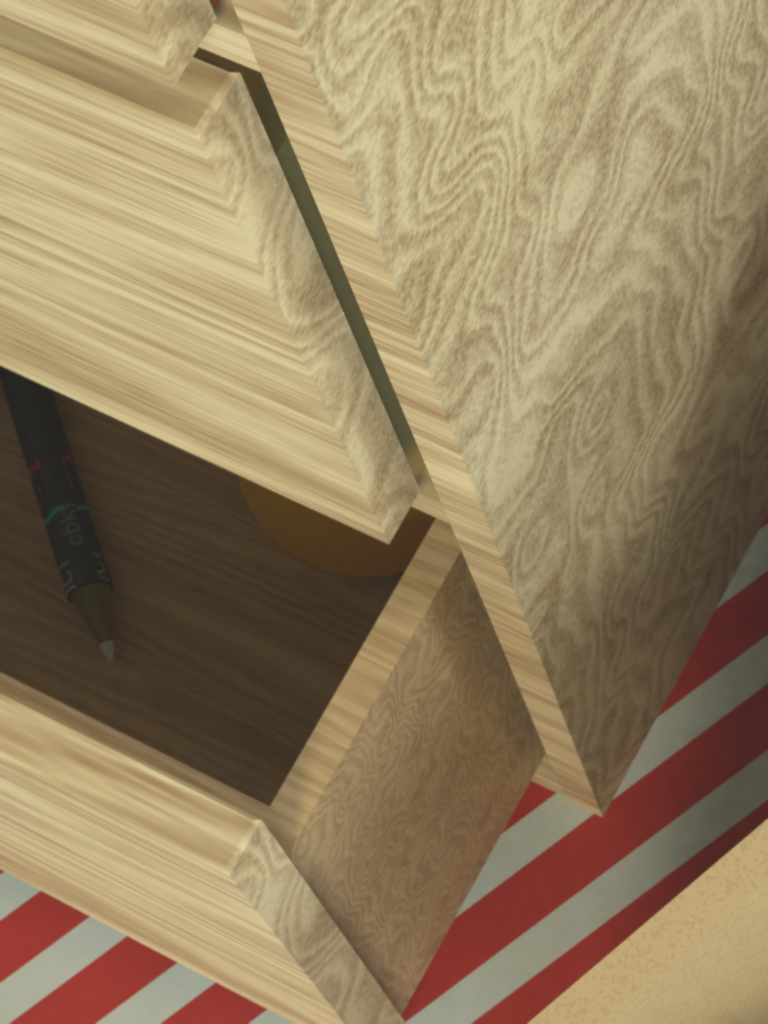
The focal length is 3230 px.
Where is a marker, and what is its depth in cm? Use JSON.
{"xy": [62, 503], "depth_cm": 79.1}
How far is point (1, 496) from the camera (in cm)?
80.8
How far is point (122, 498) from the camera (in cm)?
80.1
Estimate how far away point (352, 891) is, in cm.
67.1
